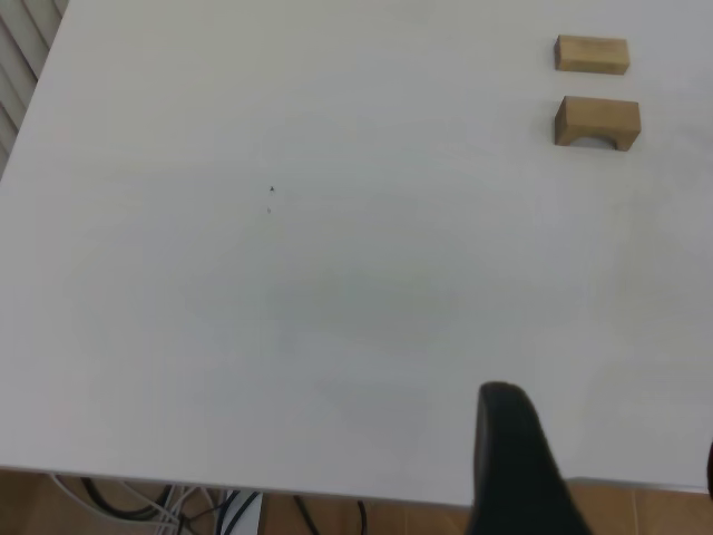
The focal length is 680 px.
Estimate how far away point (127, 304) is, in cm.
50.4
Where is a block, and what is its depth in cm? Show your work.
Location: (583, 117)
Opposite edges: (555, 119), (639, 127)
Apparent span = sqrt((639 - 555)^2 + (127 - 119)^2) = 84 px
Actual span: about 6.6 cm
Depth = focal length * actual span / apparent span = 680 * 6.6 / 84 = 53.4 cm
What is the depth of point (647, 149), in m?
0.576
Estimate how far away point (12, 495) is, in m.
1.500
